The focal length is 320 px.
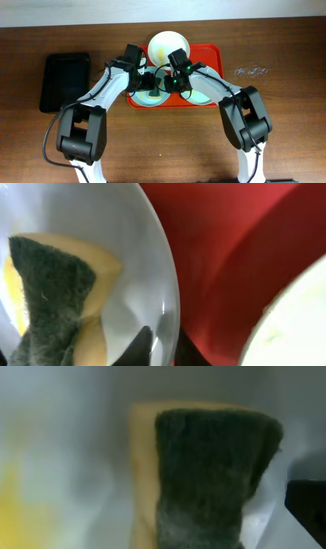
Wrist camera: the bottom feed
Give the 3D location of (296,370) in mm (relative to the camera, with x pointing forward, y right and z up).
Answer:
(133, 53, 35)

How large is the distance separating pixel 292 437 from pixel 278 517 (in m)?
0.040

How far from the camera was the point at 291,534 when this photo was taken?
0.512 feet

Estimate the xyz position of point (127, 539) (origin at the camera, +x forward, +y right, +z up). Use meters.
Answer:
(0.135, -0.016, -0.036)

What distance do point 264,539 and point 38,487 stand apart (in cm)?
11.0

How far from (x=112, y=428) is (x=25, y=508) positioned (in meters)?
0.047

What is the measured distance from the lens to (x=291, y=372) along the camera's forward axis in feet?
0.439

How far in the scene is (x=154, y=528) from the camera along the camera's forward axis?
109mm

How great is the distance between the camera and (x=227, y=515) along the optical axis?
0.108 metres

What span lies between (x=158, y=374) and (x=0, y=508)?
8.1cm

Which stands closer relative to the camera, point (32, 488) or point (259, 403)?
point (32, 488)

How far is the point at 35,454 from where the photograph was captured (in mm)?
116

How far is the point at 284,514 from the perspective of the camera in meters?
0.157

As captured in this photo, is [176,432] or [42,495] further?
[42,495]

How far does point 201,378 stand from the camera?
132mm

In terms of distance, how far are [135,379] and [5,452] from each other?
0.057 metres

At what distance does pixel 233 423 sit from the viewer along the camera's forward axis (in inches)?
4.03

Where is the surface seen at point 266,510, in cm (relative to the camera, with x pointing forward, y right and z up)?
(15.7, 5.0, -2.6)

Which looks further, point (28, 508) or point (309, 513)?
point (309, 513)

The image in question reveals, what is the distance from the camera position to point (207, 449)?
102 mm

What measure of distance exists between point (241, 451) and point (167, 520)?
3.3cm
